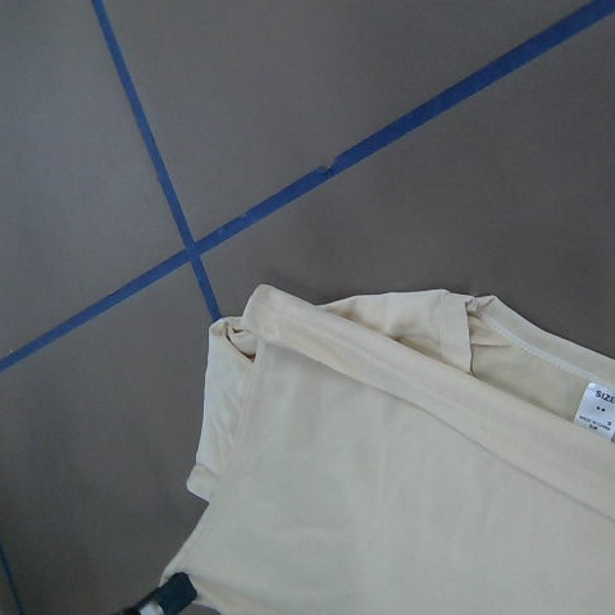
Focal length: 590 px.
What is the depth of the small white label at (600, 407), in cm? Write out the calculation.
Physical size: about 2.3 cm
Edge pixels: (592, 429), (608, 390)
Size in pixels = sqrt((608 - 592)^2 + (429 - 390)^2) = 42 px
Distance = focal length * physical size / size in pixels = 590 * 2.3 / 42 = 32.3 cm
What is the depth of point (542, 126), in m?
0.306
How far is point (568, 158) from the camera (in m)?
0.303
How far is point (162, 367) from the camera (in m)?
0.456
